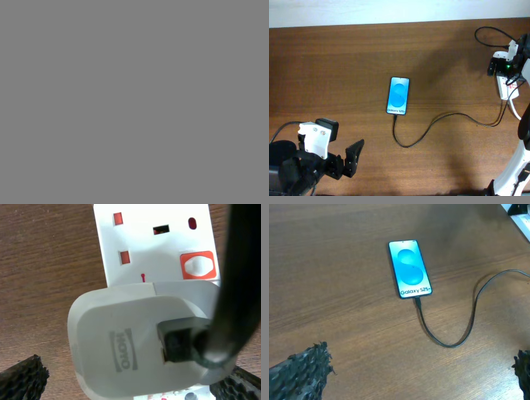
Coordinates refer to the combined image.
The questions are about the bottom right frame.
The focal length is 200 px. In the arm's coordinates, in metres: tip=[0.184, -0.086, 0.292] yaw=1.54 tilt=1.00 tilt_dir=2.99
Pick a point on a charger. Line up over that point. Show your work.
Charger: pixel (451, 346)
Spot straight below the gripper: (391, 394)
Gap right in the image ≈ 0.115 m
Gap up in the image ≈ 0.090 m
Image right, in the arm's axes = (cos(yaw), sin(yaw)) = (cos(1.54), sin(1.54)) = (0.031, 1.000)
Image up, in the arm's axes = (-sin(yaw), cos(yaw)) = (-1.000, 0.031)
Move = gap right × image right + gap up × image up = 0.115 × (0.031, 1.000) + 0.090 × (-1.000, 0.031) = (-0.086, 0.118) m
New position = tip + move = (0.184, -0.086) + (-0.086, 0.118) = (0.098, 0.032) m
Distance to move = √((-0.086)² + 0.118²) = 0.146 m
Lined up to begin with (within 0.02 m)? 0.146 ≥ 0.02, so no
